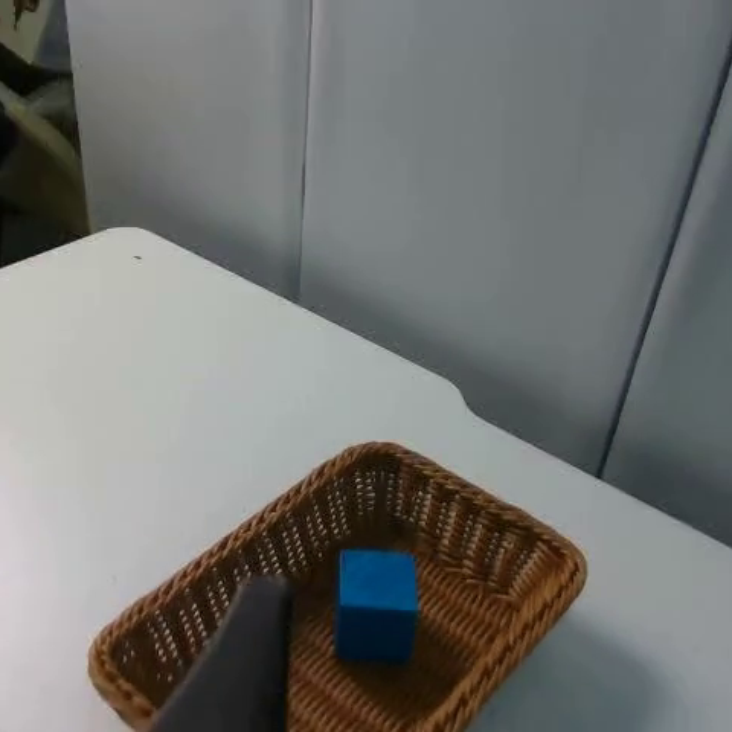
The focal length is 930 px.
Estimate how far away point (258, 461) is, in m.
0.803
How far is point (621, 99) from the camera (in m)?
0.723
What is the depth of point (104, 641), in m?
0.555
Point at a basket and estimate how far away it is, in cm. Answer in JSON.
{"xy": [500, 575], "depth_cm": 68.3}
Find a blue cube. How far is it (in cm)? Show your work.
Pixel: (378, 583)
Edges: (376, 551), (376, 661)
Span in pixels = 661 - 551 = 110 px
Physical span: about 7.2 cm
Depth = focal length * physical span / span in pixels = 930 * 7.2 / 110 = 60.9 cm
